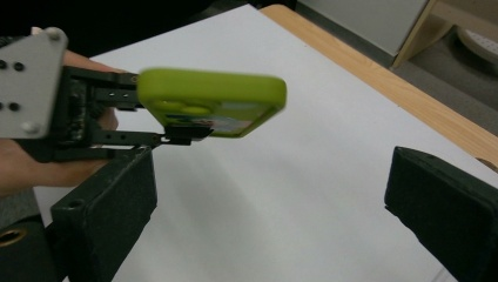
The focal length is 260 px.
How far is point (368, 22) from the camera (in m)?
1.442
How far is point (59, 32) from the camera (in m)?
0.136
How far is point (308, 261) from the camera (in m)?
0.272
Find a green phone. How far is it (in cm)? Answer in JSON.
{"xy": [226, 102], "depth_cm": 12.3}
